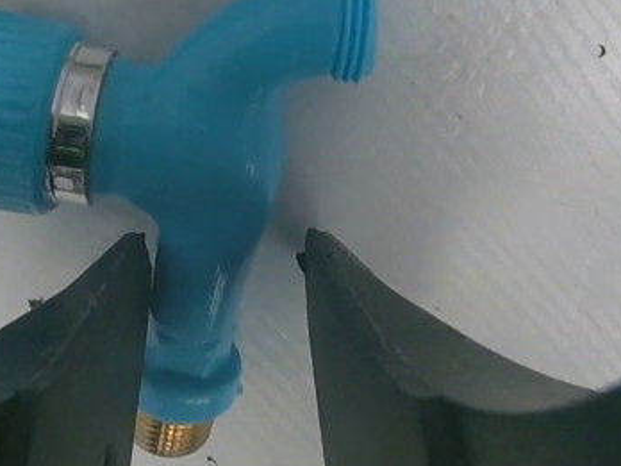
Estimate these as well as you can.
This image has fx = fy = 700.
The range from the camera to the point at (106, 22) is 13.9 cm.
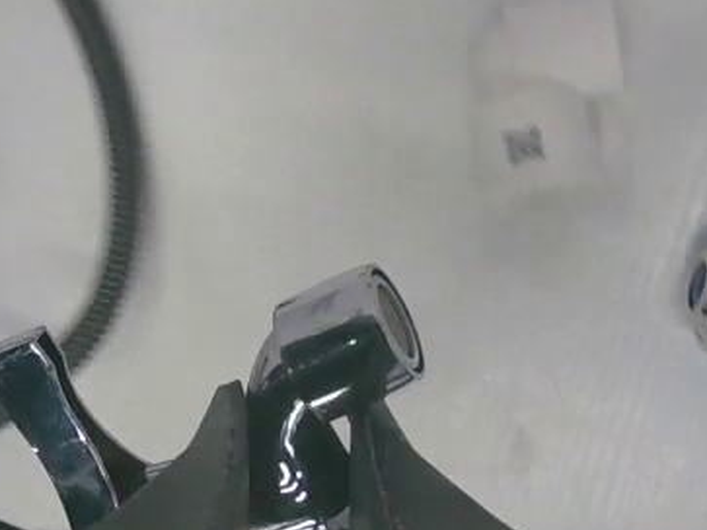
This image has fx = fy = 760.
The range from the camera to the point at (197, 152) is 31.6 cm.
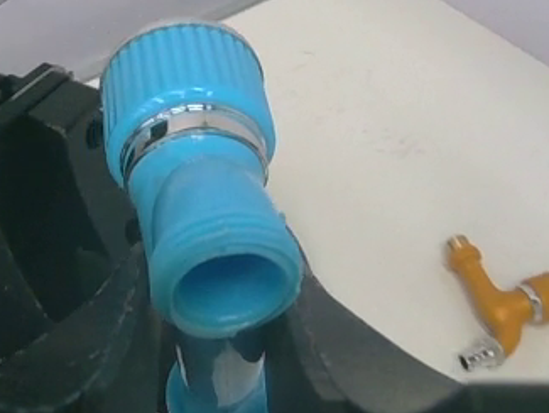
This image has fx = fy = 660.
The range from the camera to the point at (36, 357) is 8.3 cm.
